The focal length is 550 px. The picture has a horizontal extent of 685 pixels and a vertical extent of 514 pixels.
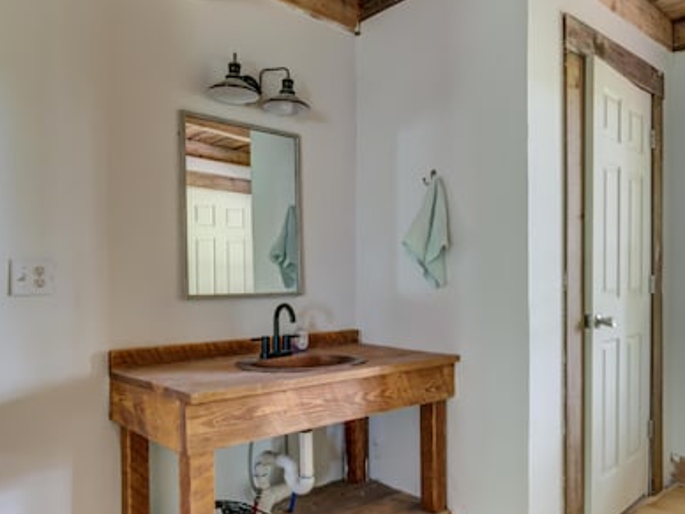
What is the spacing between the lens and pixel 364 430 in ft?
8.50

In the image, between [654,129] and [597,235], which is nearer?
[597,235]

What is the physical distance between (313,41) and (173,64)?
737mm

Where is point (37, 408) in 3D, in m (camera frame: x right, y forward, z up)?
(-1.01, 1.74, -0.50)

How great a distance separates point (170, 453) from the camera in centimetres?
203

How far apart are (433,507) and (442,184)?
134 cm

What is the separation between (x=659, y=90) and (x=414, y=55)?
4.50ft

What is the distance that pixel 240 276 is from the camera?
2284 mm

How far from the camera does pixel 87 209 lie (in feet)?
6.19

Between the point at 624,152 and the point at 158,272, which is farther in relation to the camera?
the point at 624,152

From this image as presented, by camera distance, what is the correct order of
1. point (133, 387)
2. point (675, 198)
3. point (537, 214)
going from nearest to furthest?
point (133, 387)
point (537, 214)
point (675, 198)

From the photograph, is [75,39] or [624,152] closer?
[75,39]

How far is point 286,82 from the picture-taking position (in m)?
2.35

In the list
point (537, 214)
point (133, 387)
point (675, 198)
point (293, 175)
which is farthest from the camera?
point (675, 198)

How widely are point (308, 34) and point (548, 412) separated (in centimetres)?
194

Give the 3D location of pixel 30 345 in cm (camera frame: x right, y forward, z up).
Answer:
(-102, 174, -29)

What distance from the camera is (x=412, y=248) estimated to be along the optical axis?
2325 millimetres

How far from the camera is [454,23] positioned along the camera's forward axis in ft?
7.64

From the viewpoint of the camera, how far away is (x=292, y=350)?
224 cm

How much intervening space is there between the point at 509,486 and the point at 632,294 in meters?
1.18

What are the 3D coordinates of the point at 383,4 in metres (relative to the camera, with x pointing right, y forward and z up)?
(0.19, 2.64, 1.18)

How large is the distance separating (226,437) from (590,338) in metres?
1.57

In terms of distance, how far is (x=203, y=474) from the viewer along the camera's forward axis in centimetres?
151
